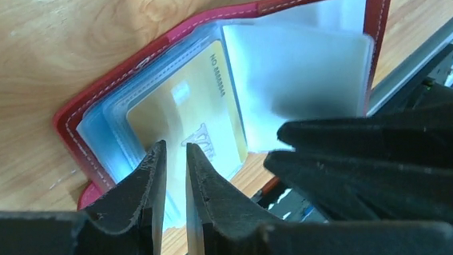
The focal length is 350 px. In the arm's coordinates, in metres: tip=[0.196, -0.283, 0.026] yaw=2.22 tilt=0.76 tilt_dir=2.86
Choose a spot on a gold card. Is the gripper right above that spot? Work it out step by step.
Gold card: at (185, 113)
Going straight down, the gripper lands at: (149, 131)
Offset right in the picture ~ 0.011 m
Offset up in the picture ~ 0.012 m
Picture right, in the arm's axes = (cos(yaw), sin(yaw)) = (cos(2.22), sin(2.22)) = (-0.605, 0.797)
Picture up, in the arm's axes = (-sin(yaw), cos(yaw)) = (-0.797, -0.605)
Move = offset right * picture right + offset up * picture up = 0.011 * (-0.605, 0.797) + 0.012 * (-0.797, -0.605) = (-0.016, 0.002) m
Target = tip + move = (0.196, -0.283) + (-0.016, 0.002) = (0.180, -0.281) m
Length of the move = sqrt((-0.016)**2 + 0.002**2) = 0.016 m
Lined up (within 0.02 m)? 0.016 < 0.02, so yes
